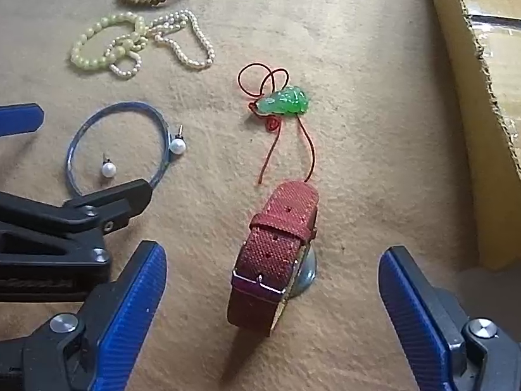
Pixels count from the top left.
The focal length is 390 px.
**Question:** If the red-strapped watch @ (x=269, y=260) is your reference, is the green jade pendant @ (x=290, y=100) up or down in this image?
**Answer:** up

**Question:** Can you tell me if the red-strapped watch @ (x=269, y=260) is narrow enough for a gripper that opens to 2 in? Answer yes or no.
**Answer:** Yes

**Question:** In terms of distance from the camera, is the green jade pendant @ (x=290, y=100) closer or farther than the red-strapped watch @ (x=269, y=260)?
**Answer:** farther

